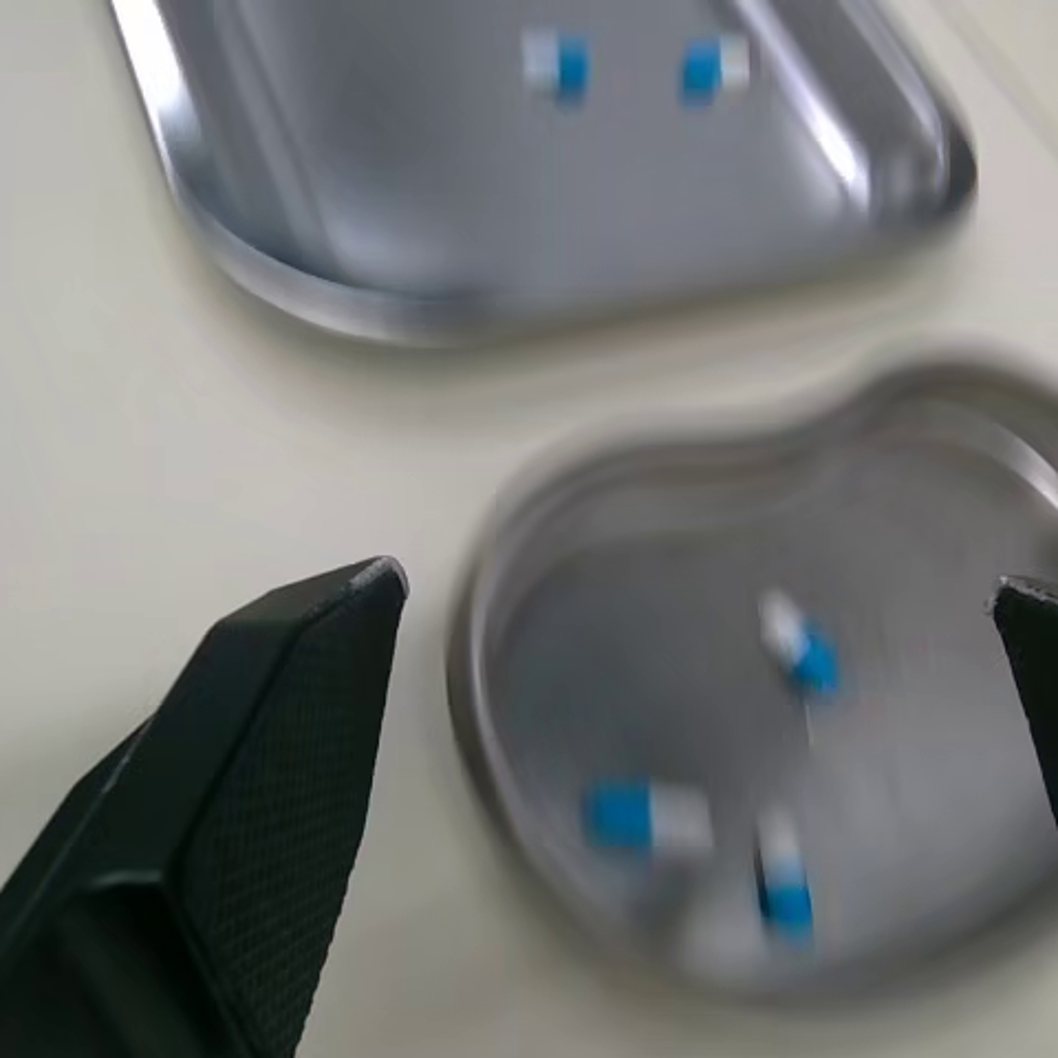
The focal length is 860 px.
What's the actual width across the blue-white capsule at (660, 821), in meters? 0.013 meters
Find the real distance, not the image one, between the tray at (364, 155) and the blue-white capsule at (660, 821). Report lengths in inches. 6.6 inches
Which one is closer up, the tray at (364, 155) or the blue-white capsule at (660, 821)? the blue-white capsule
